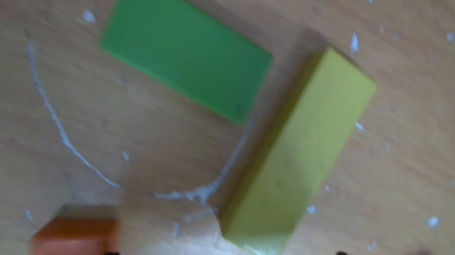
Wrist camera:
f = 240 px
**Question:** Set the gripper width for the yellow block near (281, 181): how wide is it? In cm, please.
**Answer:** 3.1 cm

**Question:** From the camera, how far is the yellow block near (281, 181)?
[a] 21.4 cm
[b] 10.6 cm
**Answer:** b

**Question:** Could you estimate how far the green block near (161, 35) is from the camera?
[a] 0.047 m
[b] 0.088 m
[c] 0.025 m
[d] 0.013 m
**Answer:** b

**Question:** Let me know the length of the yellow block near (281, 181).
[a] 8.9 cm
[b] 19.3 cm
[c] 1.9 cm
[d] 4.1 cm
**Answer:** a

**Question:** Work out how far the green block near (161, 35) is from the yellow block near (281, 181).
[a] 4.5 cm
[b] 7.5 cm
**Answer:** b

